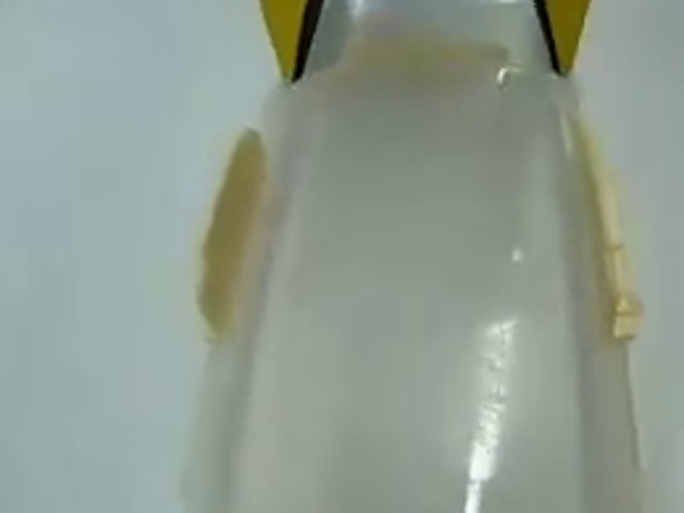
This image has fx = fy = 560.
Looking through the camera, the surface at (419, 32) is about 231 mm away.
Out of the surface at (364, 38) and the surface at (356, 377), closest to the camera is the surface at (356, 377).
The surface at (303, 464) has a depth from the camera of 134 mm.
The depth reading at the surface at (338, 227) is 175 mm.
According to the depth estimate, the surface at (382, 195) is 179 mm from the camera.
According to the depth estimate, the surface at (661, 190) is 162 mm from the camera.
